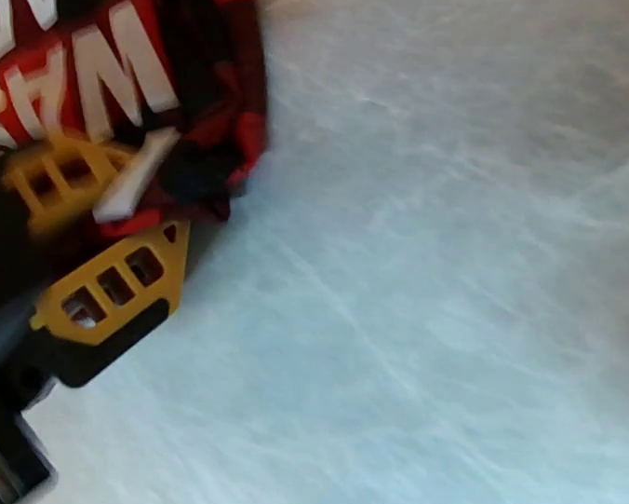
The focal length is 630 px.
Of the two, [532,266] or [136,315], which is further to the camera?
[136,315]

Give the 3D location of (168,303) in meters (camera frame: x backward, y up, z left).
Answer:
(-0.178, -0.015, 0.042)

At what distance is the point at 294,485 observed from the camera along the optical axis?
0.180 meters

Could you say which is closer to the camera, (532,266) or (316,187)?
(532,266)

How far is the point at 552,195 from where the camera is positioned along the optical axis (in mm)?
126

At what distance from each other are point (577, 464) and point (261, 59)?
0.139m

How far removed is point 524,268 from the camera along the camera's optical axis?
13.2 centimetres

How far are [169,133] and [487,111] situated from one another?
10.0cm

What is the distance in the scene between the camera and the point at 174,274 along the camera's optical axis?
0.182 metres

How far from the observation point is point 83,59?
0.206 meters

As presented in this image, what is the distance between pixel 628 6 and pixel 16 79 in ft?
0.725

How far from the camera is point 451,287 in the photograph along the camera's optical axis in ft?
0.473

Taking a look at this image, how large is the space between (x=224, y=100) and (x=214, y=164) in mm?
21

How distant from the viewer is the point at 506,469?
5.31 inches

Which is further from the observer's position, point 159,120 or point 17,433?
point 159,120

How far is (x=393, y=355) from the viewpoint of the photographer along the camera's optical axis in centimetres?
15.6

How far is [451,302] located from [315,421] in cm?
5.6

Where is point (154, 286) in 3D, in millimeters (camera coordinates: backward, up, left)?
(-177, -10, 46)

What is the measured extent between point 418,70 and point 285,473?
12.1cm

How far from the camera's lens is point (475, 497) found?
5.52 inches

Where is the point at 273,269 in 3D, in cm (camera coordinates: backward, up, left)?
(-18.2, -0.5, 1.2)
